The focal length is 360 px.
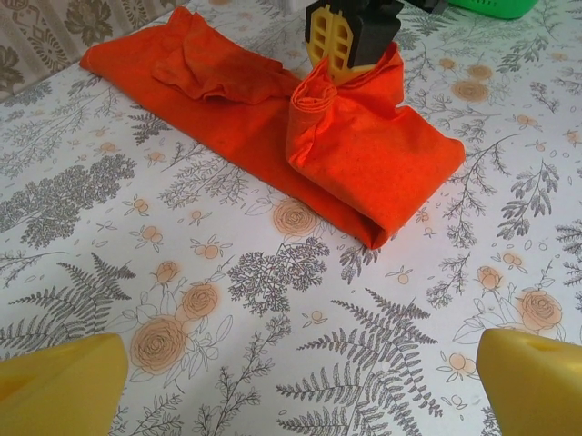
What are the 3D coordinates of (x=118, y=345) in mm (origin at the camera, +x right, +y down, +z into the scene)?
(-46, 34, 93)

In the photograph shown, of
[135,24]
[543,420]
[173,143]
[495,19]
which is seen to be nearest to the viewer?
[543,420]

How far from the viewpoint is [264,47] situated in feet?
1.543

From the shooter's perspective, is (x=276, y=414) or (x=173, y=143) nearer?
(x=276, y=414)

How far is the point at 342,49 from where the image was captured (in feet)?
0.873

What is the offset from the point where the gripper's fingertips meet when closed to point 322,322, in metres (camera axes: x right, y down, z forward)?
(0.019, 0.042, 0.164)

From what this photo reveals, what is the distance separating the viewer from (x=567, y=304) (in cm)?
25.6

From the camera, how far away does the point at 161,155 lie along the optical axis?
363 mm

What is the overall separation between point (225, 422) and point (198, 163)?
23.2 cm

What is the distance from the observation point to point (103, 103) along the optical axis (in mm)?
417

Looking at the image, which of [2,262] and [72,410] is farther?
[2,262]

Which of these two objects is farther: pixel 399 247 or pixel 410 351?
pixel 399 247

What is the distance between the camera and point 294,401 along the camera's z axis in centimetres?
22.9

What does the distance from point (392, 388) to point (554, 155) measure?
0.903ft

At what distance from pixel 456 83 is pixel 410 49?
8.3cm

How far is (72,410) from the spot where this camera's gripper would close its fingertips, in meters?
0.053

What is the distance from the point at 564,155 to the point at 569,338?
18.5 cm

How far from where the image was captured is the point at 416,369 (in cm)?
23.6

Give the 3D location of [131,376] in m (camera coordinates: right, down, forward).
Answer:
(-0.112, 0.109, 0.242)

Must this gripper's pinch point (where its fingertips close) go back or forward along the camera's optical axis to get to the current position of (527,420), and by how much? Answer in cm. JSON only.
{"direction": "back", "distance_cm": 1.8}

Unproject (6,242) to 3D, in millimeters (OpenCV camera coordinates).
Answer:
(-255, 21, 311)

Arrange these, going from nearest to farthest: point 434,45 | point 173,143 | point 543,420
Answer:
point 543,420 < point 173,143 < point 434,45

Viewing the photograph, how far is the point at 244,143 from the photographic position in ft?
1.161

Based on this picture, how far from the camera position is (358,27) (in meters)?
0.240

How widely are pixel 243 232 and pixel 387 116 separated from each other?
0.166 metres

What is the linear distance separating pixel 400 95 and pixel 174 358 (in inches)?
11.33

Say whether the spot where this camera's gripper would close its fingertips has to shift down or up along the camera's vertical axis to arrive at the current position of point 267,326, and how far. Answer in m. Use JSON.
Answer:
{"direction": "down", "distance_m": 0.044}
